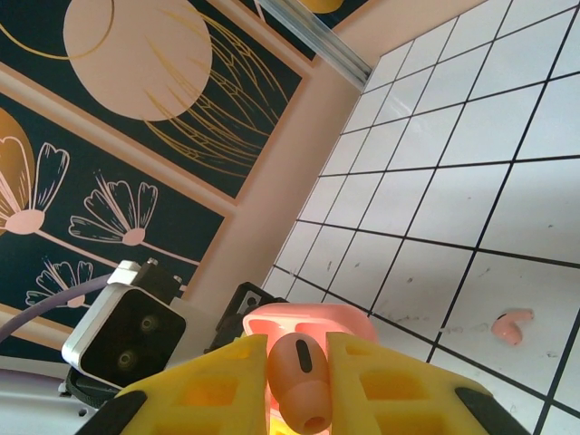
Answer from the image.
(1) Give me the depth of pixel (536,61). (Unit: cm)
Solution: About 40.1 centimetres from the camera.
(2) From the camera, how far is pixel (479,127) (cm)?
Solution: Pixel (479,127) sits about 42.3 centimetres away.
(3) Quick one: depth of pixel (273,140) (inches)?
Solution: Pixel (273,140) sits about 30.2 inches away.
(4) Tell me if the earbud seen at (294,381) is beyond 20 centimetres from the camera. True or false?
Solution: False
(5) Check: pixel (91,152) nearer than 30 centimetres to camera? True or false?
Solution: False
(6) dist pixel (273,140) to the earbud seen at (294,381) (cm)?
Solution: About 71.8 centimetres.
